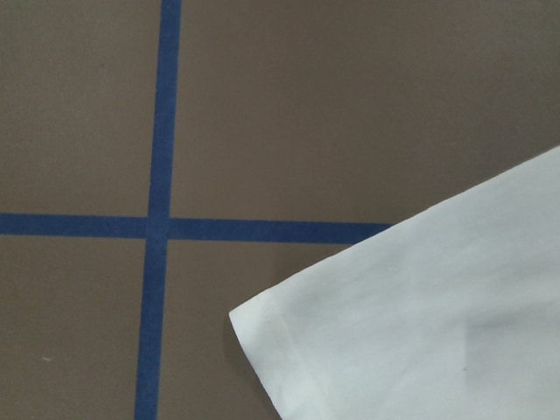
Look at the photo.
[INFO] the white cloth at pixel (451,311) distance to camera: 177 mm
